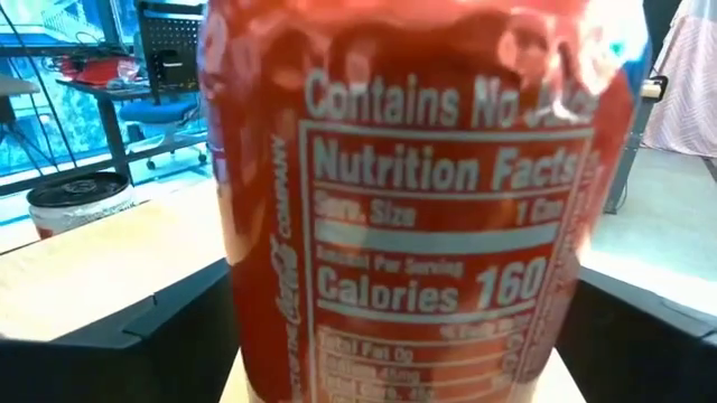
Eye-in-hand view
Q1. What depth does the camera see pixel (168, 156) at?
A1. It's 3.12m away.

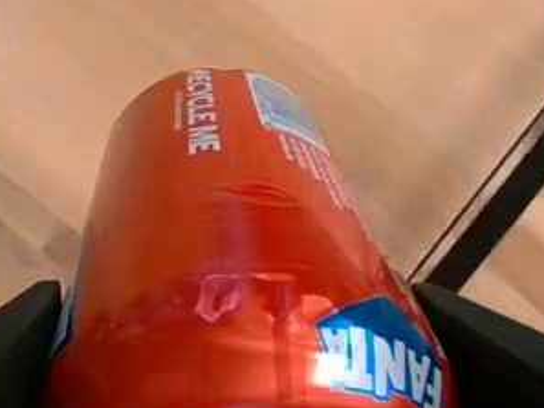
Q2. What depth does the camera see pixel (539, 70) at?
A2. It's 0.23m away.

